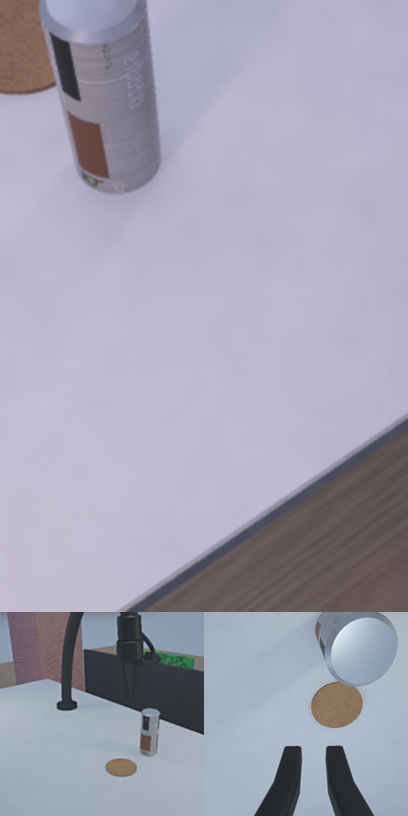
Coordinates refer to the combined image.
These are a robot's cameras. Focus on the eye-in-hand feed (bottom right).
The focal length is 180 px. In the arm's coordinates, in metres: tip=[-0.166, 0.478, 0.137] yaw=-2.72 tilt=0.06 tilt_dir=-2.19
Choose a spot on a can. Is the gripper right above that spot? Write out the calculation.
Can: pixel (356, 644)
Spot straight below the gripper: (307, 661)
Gap right in the picture ≈ 0.032 m
Gap up in the picture ≈ 0.049 m
Picture right, in the arm's axes = (cos(yaw), sin(yaw)) = (cos(-2.72), sin(-2.72)) = (-0.912, -0.409)
Picture up, in the arm's axes = (-sin(yaw), cos(yaw)) = (0.409, -0.912)
Move = gap right · picture right + gap up · picture up = 0.032 · (-0.912, -0.409) + 0.049 · (0.409, -0.912) = (-0.009, -0.058) m
Target = tip + move = (-0.166, 0.478) + (-0.009, -0.058) = (-0.175, 0.420) m
Length of the move = √((-0.009)² + (-0.058)²) = 0.059 m
Lined up (within 0.02 m)? 0.059 ≥ 0.02, so no
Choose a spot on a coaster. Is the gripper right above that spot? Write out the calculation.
Coaster: pixel (336, 705)
Spot straight below the gripper: (307, 661)
Gap right in the picture ≈ 0.047 m
Gap up in the picture ≈ -0.071 m
Picture right, in the arm's axes = (cos(yaw), sin(yaw)) = (cos(-2.72), sin(-2.72)) = (-0.912, -0.409)
Picture up, in the arm's axes = (-sin(yaw), cos(yaw)) = (0.409, -0.912)
Move = gap right · picture right + gap up · picture up = 0.047 · (-0.912, -0.409) + (-0.071) · (0.409, -0.912) = (-0.072, 0.046) m
Target = tip + move = (-0.166, 0.478) + (-0.072, 0.046) = (-0.238, 0.524) m
Length of the move = √((-0.072)² + 0.046²) = 0.085 m
Lined up (within 0.02 m)? 0.085 ≥ 0.02, so no
